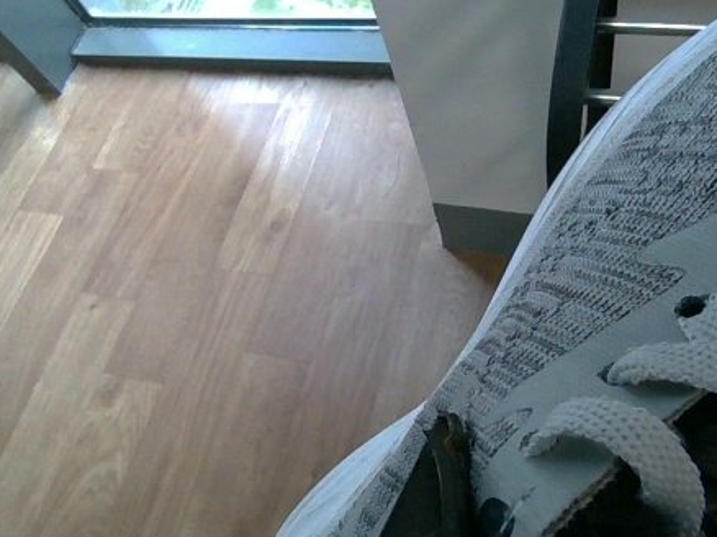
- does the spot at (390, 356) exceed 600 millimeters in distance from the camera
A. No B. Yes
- B
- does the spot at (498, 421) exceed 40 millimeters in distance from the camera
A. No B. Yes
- B
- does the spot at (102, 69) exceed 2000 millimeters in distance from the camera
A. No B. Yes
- A
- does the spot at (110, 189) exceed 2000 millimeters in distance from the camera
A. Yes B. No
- B
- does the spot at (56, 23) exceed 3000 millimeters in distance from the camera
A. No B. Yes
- A
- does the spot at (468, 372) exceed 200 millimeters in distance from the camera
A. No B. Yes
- A
